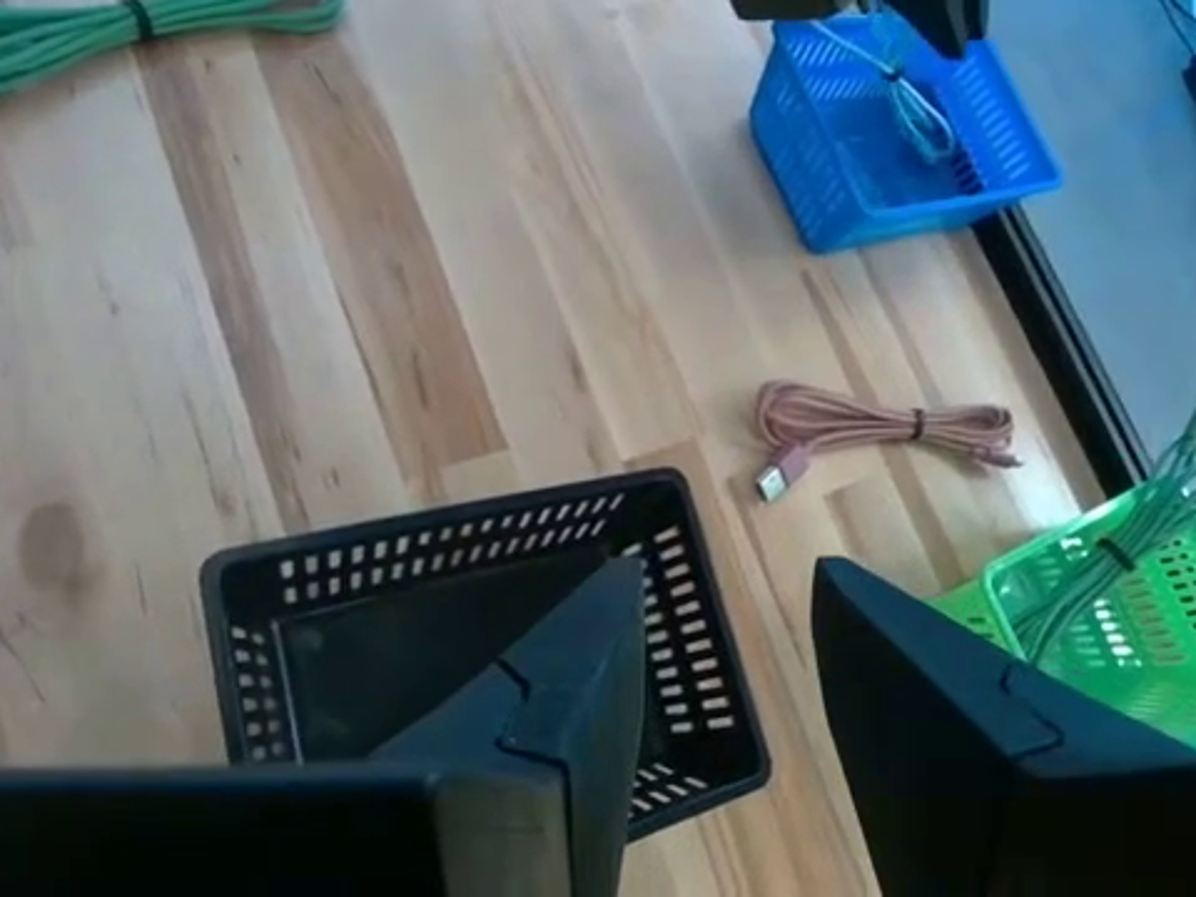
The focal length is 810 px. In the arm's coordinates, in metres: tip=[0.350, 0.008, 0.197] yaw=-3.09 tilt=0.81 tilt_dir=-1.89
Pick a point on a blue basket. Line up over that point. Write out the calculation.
Blue basket: pixel (828, 175)
Going straight down, the gripper lands at: (486, 702)
Gap right in the picture: about 0.136 m
Gap up in the picture: about 0.246 m
Picture right, in the arm's axes = (cos(yaw), sin(yaw)) = (cos(-3.09), sin(-3.09)) = (-0.999, -0.052)
Picture up, in the arm's axes = (-sin(yaw), cos(yaw)) = (0.052, -0.999)
Move = gap right * picture right + gap up * picture up = 0.136 * (-0.999, -0.052) + 0.246 * (0.052, -0.999) = (-0.123, -0.253) m
New position = tip + move = (0.350, 0.008) + (-0.123, -0.253) = (0.227, -0.245) m
Distance to move = sqrt((-0.123)^2 + (-0.253)^2) = 0.281 m
Already lined up (within 0.02 m)? 0.281 >= 0.02, so no
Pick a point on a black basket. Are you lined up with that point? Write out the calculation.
Black basket: pixel (312, 596)
Going straight down, the gripper lands at: (486, 702)
Gap right in the picture: about -0.064 m
Gap up in the picture: about 0.029 m
Picture right, in the arm's axes = (cos(yaw), sin(yaw)) = (cos(-3.09), sin(-3.09)) = (-0.999, -0.052)
Picture up, in the arm's axes = (-sin(yaw), cos(yaw)) = (0.052, -0.999)
Move = gap right * picture right + gap up * picture up = -0.064 * (-0.999, -0.052) + 0.029 * (0.052, -0.999) = (0.065, -0.026) m
New position = tip + move = (0.350, 0.008) + (0.065, -0.026) = (0.415, -0.018) m
Distance to move = sqrt(0.065^2 + (-0.026)^2) = 0.070 m
Lined up (within 0.02 m)? 0.070 >= 0.02, so no
